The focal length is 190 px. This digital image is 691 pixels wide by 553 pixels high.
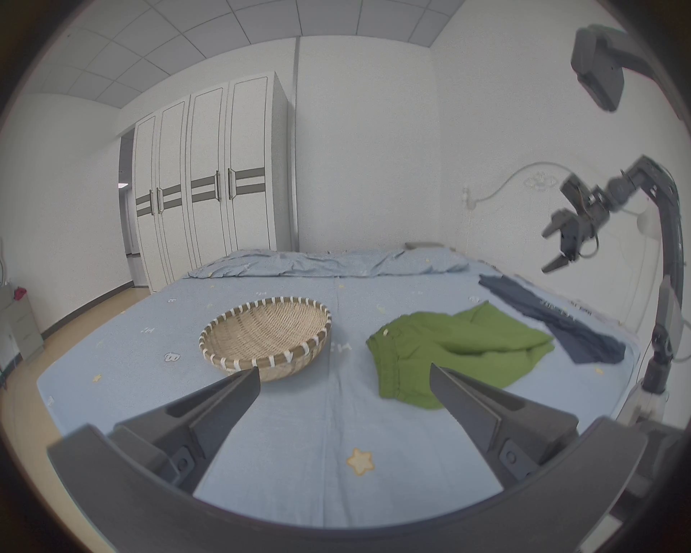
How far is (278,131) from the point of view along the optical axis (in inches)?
49.64

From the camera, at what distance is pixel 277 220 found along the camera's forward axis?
1409 millimetres

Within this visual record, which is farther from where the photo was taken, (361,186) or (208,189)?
(361,186)

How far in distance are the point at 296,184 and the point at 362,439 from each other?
1.958m

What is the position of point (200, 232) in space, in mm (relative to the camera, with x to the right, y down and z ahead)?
(-1213, -373, 1290)

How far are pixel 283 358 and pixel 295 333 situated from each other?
0.190 meters

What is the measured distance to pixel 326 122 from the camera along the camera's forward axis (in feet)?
5.022

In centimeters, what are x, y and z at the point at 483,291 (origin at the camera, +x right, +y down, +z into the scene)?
(59.7, 6.2, 69.6)

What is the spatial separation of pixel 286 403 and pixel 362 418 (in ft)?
0.416

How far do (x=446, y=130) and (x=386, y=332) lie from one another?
2.136 m

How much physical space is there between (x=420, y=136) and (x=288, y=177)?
4.722ft

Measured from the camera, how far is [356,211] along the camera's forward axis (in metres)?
1.826

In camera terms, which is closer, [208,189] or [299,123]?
[208,189]

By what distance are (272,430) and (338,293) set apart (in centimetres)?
52.0

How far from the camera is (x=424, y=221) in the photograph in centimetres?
188.4

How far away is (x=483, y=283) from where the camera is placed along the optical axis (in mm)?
751

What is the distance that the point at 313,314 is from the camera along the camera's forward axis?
46.8cm

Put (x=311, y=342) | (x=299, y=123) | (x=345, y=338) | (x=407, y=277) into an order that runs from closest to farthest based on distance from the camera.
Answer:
(x=311, y=342) → (x=345, y=338) → (x=407, y=277) → (x=299, y=123)

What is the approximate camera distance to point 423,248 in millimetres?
1172

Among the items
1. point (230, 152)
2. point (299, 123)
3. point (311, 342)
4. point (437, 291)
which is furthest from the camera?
point (299, 123)

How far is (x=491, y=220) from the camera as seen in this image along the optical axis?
1.063 m

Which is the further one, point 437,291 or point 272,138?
point 272,138

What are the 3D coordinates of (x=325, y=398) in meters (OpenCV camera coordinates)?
(-0.034, 0.205, 0.279)
